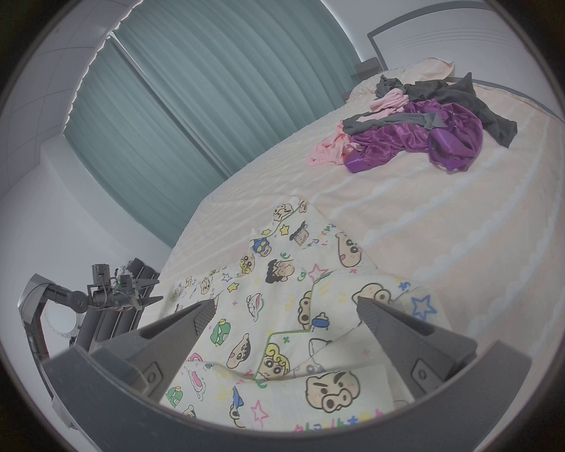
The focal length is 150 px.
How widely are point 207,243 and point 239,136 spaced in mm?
1206

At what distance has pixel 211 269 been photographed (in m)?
0.377

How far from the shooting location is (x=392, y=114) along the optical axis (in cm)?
29.7

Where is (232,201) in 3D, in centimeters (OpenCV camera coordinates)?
(-22.2, -11.1, 65.8)

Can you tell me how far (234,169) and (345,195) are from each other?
4.842 feet

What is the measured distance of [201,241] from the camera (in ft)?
1.910

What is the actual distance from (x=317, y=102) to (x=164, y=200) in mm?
2076

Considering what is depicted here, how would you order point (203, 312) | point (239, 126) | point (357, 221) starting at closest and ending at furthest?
point (203, 312)
point (357, 221)
point (239, 126)

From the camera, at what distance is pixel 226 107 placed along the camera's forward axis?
111.4cm

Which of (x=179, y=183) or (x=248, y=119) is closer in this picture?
(x=248, y=119)

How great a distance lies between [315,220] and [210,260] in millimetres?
332

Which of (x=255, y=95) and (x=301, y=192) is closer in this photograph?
(x=301, y=192)

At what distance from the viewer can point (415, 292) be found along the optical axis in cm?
11.1

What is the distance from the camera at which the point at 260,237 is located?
32.4 cm

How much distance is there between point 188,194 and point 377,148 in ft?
6.314

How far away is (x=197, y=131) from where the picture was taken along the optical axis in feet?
3.937

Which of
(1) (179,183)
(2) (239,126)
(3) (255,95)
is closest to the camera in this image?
(3) (255,95)

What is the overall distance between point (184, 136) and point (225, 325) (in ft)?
5.613

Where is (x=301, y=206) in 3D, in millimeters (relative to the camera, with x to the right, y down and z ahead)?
(40, -40, 312)

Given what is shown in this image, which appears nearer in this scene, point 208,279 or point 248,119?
point 208,279

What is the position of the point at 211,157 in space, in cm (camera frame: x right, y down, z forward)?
(-72.5, -69.9, 139.2)

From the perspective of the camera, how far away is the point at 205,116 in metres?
1.127

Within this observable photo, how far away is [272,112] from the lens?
1195 mm
